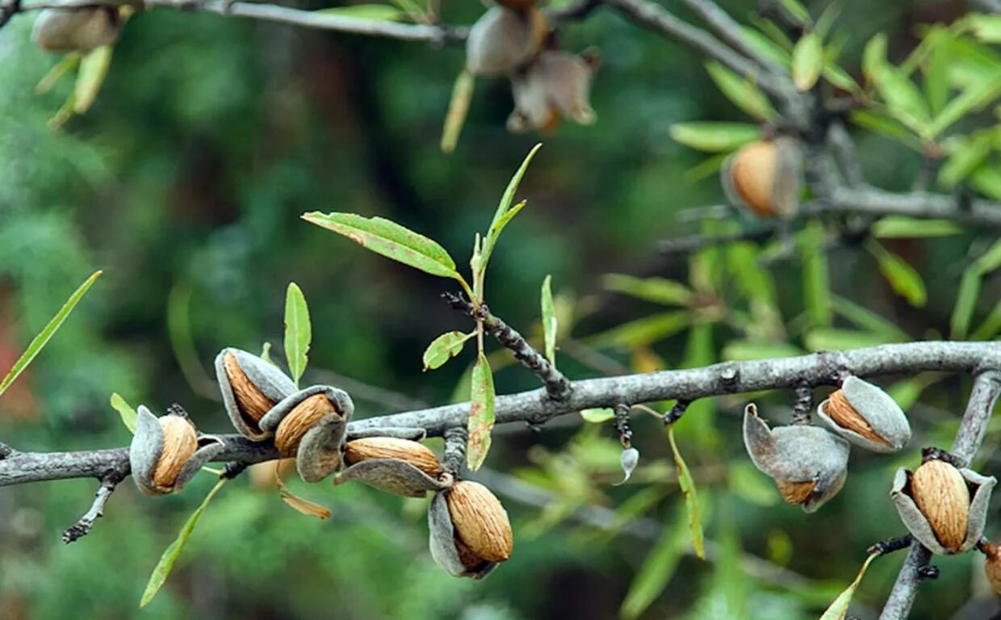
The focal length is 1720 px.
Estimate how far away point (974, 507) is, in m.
0.510
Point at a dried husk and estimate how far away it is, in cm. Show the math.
Location: (797, 458)
Opposite edges: (743, 425), (843, 485)
Size in pixels = sqrt((843 - 743)**2 + (485 - 425)**2) = 117 px
Real size ~ 3.6 cm
Depth = focal length * real size / size in pixels = 1720 * 3.6 / 117 = 52.9 cm
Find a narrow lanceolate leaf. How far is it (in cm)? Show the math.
Location: (388, 241)
Opposite edges: (304, 213), (458, 275)
Size in pixels = sqrt((458 - 304)**2 + (275 - 213)**2) = 166 px
Real size ~ 4.9 cm
Depth = focal length * real size / size in pixels = 1720 * 4.9 / 166 = 50.8 cm
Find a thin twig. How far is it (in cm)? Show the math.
Location: (516, 346)
Opposite edges: (446, 292), (568, 392)
Size in pixels = sqrt((568 - 446)**2 + (392 - 292)**2) = 158 px
Real size ~ 4.7 cm
Depth = focal length * real size / size in pixels = 1720 * 4.7 / 158 = 51.2 cm
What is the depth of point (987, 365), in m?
0.555
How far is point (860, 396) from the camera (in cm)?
53.3
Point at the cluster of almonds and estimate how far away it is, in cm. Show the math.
Location: (324, 457)
Opposite edges: (141, 408), (508, 520)
Size in pixels = sqrt((508 - 141)**2 + (520 - 408)**2) = 384 px
Real size ~ 11.6 cm
Depth = focal length * real size / size in pixels = 1720 * 11.6 / 384 = 52.0 cm
